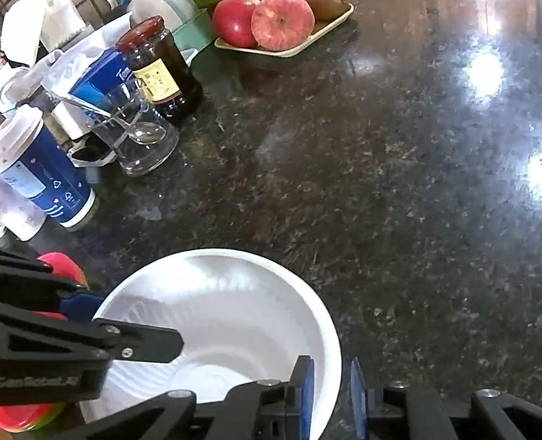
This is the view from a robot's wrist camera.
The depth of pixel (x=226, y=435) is 69mm.
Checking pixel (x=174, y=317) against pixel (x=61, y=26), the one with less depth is pixel (x=174, y=317).
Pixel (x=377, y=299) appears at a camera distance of 257mm.
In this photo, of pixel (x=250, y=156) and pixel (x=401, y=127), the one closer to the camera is pixel (x=401, y=127).
